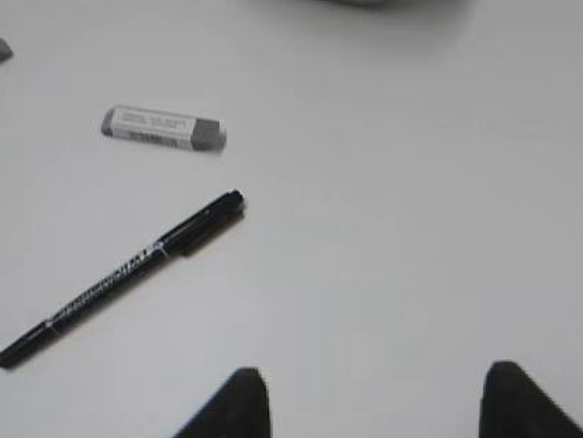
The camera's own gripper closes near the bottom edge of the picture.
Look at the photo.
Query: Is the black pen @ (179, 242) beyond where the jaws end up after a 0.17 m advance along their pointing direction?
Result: yep
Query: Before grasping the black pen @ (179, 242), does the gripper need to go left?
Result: yep
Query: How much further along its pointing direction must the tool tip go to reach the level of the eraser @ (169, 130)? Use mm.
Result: 276 mm
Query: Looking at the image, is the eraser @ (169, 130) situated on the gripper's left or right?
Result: left
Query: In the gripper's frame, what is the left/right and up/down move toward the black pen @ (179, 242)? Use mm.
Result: 97 mm to the left, 57 mm down
